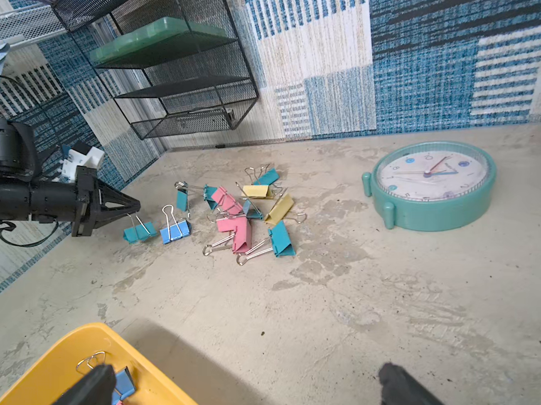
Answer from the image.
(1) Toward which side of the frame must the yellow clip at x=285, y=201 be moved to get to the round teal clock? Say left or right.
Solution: Right.
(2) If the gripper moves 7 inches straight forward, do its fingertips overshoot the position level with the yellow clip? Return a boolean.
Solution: False
